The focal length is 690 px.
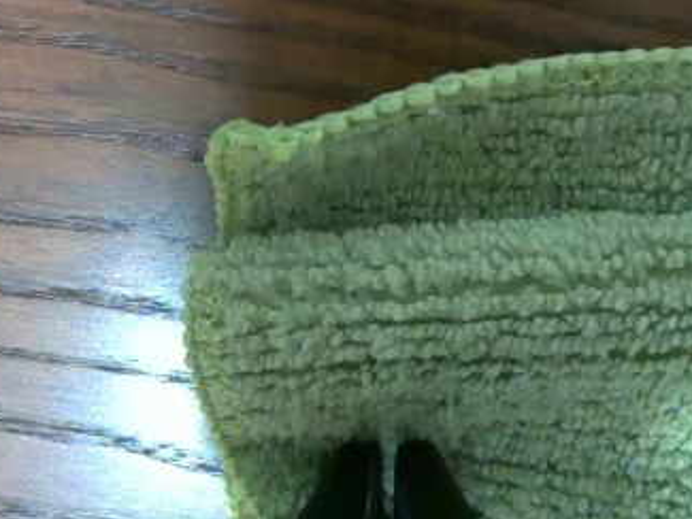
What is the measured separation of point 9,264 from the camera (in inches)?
3.64

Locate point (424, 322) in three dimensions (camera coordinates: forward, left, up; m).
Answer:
(0.083, -0.009, -0.007)

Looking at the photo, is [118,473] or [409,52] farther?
[118,473]

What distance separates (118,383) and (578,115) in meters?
0.070

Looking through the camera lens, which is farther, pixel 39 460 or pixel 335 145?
pixel 39 460

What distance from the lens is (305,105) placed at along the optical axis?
83 millimetres

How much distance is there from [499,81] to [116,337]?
0.060 m

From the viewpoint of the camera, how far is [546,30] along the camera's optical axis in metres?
0.079

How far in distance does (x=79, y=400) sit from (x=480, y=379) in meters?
0.055

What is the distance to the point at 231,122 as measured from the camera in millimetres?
83

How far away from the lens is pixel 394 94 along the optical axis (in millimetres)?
79

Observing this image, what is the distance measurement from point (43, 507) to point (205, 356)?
41 millimetres

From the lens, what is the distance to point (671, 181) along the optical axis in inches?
3.18

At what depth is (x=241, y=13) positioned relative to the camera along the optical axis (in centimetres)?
8.0

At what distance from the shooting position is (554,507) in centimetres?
9.0

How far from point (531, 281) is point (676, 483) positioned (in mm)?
34

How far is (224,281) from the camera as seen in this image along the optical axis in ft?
0.274

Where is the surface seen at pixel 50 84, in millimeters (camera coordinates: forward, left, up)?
(84, 36, 21)

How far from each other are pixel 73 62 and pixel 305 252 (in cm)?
3.6

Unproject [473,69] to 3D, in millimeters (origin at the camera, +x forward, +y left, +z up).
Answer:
(80, -15, 23)
